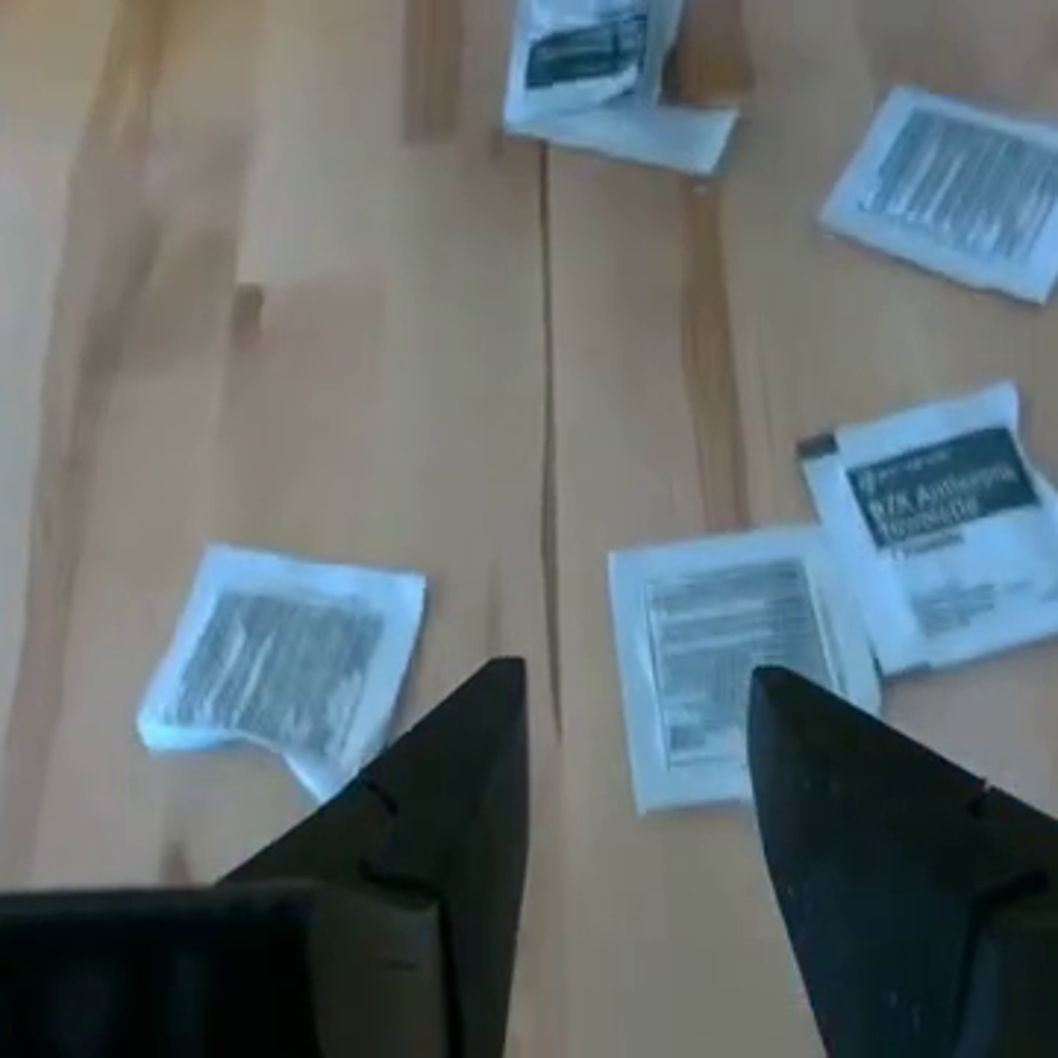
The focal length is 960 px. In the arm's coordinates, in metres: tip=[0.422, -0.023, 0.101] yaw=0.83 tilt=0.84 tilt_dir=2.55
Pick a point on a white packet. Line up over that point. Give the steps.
White packet: at (974, 562)
Where the gripper would land: (686, 840)
Offset right in the image ≈ 0.062 m
Offset up in the image ≈ 0.052 m
Image right, in the arm's axes = (cos(yaw), sin(yaw)) = (cos(0.83), sin(0.83)) = (0.675, 0.738)
Image up, in the arm's axes = (-sin(yaw), cos(yaw)) = (-0.738, 0.675)
Move = offset right · image right + offset up · image up = 0.062 · (0.675, 0.738) + 0.052 · (-0.738, 0.675) = (0.003, 0.081) m
Target = tip + move = (0.422, -0.023) + (0.003, 0.081) = (0.425, 0.058) m
Distance to move = √(0.003² + 0.081²) = 0.081 m
Lined up to begin with (within 0.02 m)? 0.081 ≥ 0.02, so no
